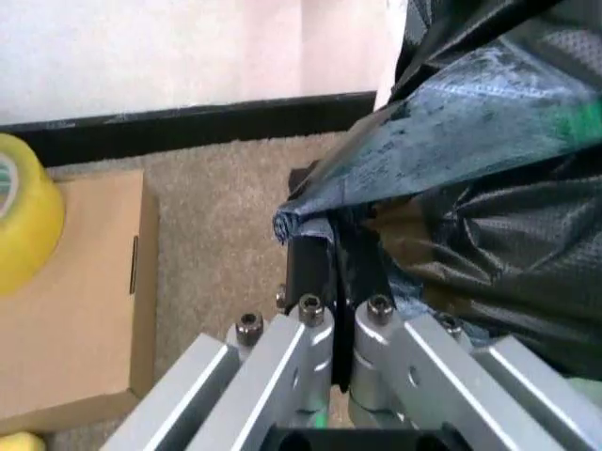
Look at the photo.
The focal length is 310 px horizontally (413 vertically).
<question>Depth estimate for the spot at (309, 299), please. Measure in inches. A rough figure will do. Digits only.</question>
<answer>4</answer>
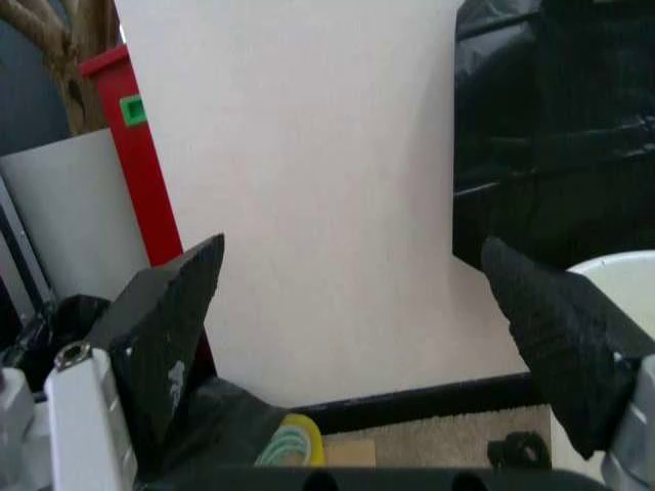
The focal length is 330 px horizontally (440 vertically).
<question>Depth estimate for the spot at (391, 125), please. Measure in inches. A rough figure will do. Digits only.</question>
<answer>19</answer>
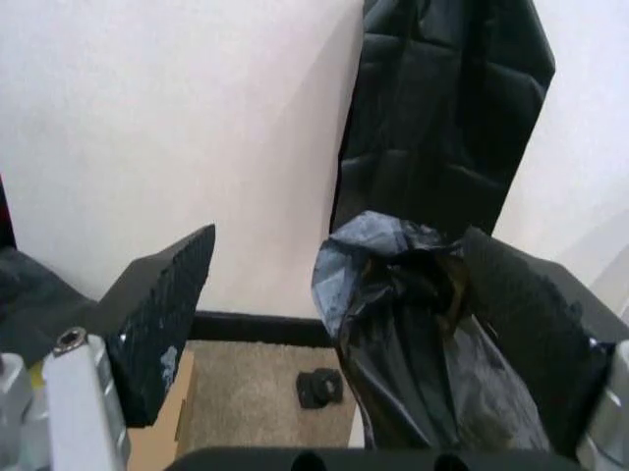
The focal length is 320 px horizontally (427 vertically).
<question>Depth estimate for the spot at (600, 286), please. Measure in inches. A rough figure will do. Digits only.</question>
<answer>28</answer>
